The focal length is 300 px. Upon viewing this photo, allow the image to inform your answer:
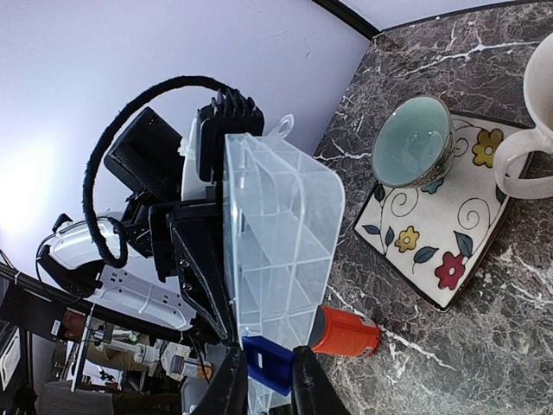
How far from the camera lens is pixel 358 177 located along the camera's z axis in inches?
19.36

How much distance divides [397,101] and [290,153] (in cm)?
45.3

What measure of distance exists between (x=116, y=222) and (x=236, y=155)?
0.862 feet

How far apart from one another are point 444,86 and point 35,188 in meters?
0.88

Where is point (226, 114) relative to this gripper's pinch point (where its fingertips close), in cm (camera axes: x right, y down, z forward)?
(-2.2, -10.0, 5.3)

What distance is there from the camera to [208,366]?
0.72 m

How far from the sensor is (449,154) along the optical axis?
261 mm

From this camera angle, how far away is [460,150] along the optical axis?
29.9 centimetres

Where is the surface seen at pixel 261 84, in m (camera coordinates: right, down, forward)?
(-0.016, -0.288, 0.649)

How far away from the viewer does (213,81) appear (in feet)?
0.54

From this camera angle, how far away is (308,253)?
0.278 ft

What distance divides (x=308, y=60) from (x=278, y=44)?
81mm

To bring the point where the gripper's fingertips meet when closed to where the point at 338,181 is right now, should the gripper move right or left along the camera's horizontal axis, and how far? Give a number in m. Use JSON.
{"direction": "right", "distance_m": 0.019}

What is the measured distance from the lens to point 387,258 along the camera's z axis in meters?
0.34

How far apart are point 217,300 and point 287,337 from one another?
0.06 m

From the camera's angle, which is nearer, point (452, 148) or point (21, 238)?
point (452, 148)

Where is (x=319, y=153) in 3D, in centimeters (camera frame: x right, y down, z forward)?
(11.5, -12.4, 65.7)

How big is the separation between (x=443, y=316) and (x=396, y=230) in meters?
0.13

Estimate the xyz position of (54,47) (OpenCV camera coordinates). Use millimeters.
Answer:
(-500, -375, 498)

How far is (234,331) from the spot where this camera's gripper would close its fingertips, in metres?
0.05

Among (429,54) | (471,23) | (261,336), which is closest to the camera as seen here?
(261,336)

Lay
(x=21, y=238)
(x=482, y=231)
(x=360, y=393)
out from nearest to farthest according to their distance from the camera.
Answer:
(x=482, y=231), (x=360, y=393), (x=21, y=238)

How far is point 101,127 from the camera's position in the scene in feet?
1.94

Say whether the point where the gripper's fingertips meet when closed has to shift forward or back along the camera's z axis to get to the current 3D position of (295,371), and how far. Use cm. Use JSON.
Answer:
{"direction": "back", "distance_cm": 1.9}

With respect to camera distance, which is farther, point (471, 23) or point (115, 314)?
point (115, 314)

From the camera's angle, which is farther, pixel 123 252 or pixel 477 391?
pixel 123 252

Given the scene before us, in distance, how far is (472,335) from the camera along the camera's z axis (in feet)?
0.72
